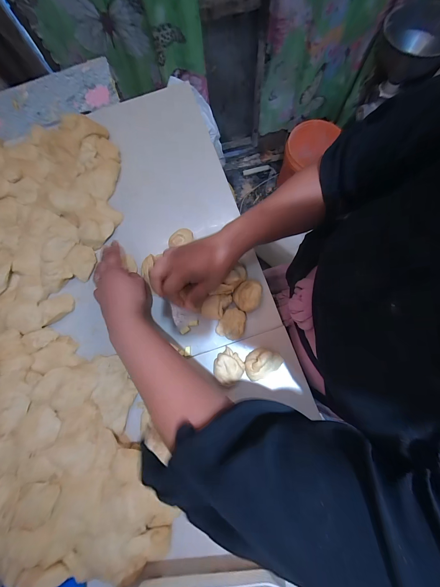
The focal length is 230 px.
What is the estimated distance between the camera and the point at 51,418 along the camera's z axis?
1.158 feet

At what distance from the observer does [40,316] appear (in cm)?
40.7

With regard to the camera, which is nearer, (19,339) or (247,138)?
(19,339)

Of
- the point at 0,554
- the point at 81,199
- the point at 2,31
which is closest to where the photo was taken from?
the point at 0,554

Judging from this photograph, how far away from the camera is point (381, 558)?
12.4 cm

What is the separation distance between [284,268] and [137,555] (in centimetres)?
66.1

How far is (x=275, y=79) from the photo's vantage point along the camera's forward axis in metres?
1.076

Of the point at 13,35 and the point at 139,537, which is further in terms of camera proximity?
the point at 13,35

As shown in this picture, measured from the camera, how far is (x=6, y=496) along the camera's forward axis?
1.044ft

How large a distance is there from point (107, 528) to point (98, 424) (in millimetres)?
127

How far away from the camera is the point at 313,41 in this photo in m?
0.941

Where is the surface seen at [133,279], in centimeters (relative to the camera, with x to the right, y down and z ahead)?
(-12.8, -2.1, 34.8)

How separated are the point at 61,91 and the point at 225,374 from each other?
2.457 ft

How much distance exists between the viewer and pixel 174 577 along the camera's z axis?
32.8cm

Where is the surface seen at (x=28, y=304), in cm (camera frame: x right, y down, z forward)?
(-34.3, 1.9, 41.9)

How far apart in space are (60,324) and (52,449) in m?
0.193

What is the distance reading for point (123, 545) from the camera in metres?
0.312

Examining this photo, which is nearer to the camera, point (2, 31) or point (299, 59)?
point (2, 31)

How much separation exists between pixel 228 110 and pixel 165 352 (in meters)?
1.381

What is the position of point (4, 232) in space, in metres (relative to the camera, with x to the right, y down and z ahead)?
(-0.421, -0.120, 0.458)

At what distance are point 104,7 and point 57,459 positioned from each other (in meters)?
1.267

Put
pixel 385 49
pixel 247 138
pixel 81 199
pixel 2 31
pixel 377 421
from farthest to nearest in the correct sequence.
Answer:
1. pixel 247 138
2. pixel 385 49
3. pixel 2 31
4. pixel 81 199
5. pixel 377 421

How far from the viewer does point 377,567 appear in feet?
0.406
